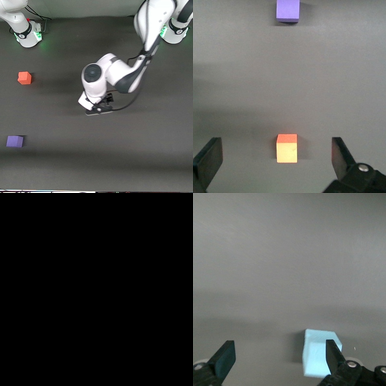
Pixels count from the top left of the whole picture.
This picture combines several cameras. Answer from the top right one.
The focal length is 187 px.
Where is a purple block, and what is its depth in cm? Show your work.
Position in the image: (288, 8)
Edges: (276, 9), (299, 9)
Size in pixels = 299 - 276 = 23 px
Actual size: about 6.1 cm
Depth = focal length * actual size / size in pixels = 187 * 6.1 / 23 = 49.6 cm
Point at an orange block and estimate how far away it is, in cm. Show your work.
Position in the image: (287, 148)
Edges: (286, 134), (286, 162)
Size in pixels = 162 - 134 = 28 px
Actual size: about 8.3 cm
Depth = focal length * actual size / size in pixels = 187 * 8.3 / 28 = 55.4 cm
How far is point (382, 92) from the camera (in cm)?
57.4
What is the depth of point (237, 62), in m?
0.585
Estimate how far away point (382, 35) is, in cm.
55.4
